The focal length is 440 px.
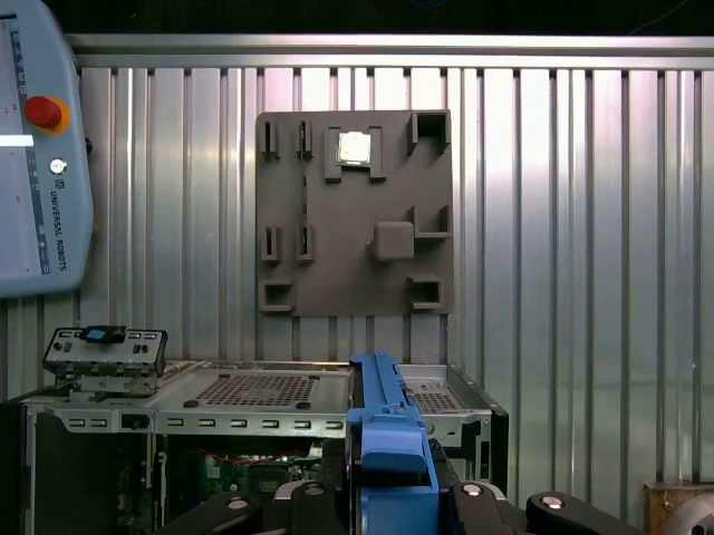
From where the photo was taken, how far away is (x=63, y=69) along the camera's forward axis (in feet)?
1.417

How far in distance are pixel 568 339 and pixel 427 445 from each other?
0.405 metres

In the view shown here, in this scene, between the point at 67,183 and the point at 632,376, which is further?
the point at 632,376

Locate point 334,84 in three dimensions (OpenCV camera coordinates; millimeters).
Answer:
(-25, -205, 478)

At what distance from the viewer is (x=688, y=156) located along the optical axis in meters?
0.479

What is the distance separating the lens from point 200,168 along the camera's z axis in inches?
18.61

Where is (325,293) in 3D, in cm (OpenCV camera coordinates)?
(-3.4, 2.2, 46.6)

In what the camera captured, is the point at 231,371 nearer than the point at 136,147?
Yes

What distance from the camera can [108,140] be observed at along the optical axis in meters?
0.472

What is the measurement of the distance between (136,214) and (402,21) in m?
1.120

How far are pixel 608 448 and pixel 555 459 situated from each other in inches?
2.37

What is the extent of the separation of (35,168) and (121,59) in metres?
0.148

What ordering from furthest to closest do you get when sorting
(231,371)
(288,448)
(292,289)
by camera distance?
(292,289) → (231,371) → (288,448)

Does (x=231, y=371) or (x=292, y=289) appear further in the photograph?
(x=292, y=289)

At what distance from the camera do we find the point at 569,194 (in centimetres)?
47.7

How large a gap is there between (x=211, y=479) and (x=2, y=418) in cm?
21.4

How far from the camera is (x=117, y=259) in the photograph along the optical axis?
472 millimetres

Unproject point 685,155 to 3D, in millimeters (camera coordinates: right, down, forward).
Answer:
(360, -129, 479)

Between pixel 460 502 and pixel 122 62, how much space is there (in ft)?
1.776

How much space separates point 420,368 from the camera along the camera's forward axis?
46.4 centimetres

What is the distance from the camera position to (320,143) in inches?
18.19

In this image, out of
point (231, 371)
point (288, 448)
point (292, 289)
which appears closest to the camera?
point (288, 448)

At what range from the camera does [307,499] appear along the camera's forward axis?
0.104m
